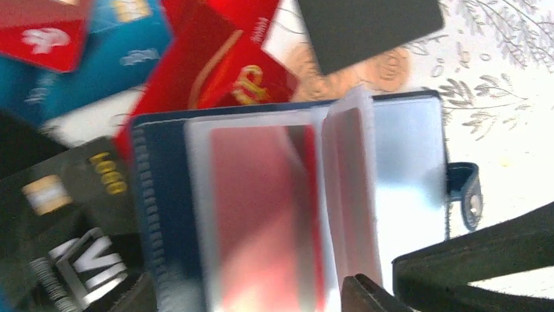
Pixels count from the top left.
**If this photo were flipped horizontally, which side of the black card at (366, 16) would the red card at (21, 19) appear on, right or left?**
Right.

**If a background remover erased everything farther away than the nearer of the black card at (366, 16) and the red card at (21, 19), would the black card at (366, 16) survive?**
No.

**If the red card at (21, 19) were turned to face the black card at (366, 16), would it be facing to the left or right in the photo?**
Right.

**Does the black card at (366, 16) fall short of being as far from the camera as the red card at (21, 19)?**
No.

